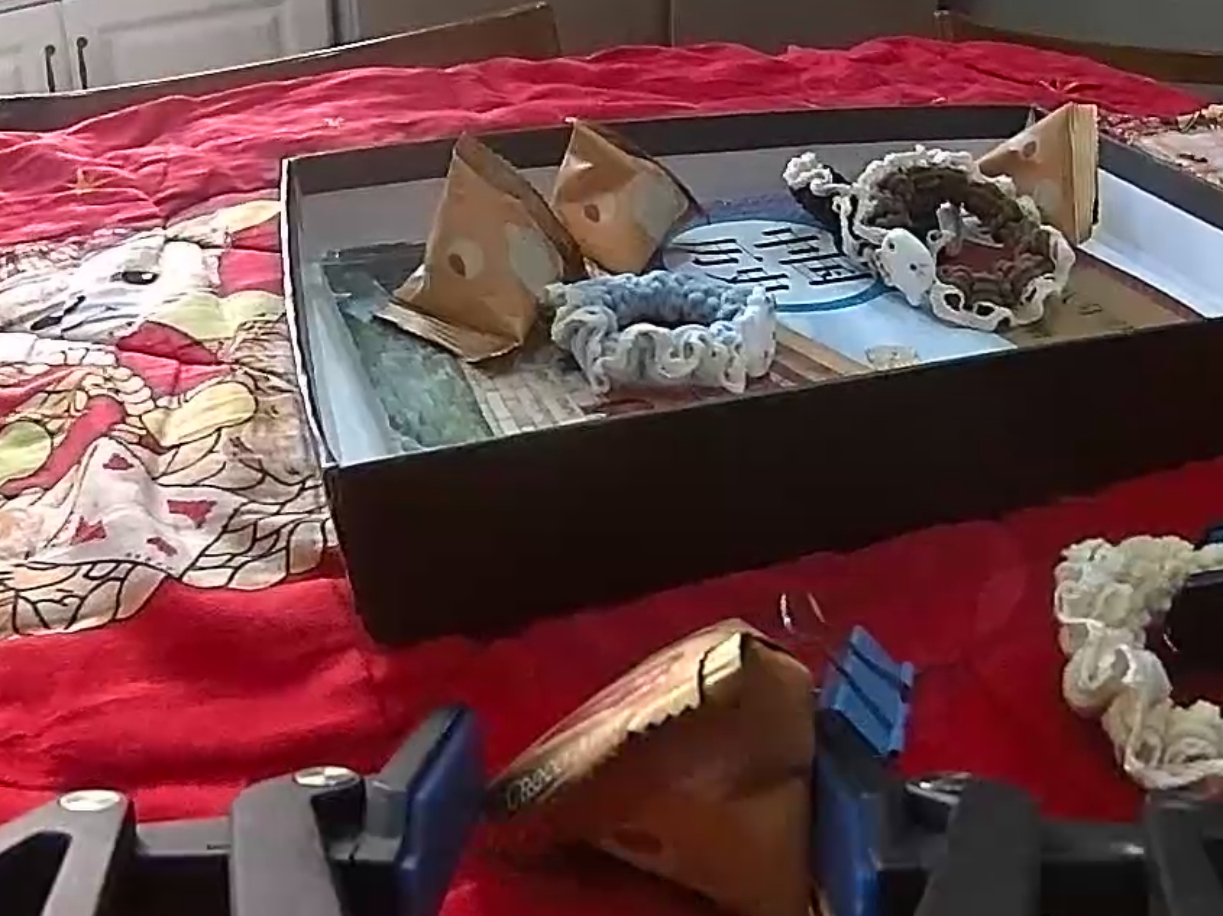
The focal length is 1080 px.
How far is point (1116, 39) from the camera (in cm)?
131.5
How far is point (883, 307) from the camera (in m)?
0.327
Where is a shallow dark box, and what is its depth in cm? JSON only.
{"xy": [489, 534], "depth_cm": 19.7}
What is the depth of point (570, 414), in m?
0.268
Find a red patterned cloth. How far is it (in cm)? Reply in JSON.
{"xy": [200, 704], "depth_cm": 18.9}
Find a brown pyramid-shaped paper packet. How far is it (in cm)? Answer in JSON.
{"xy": [618, 201], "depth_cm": 33.2}
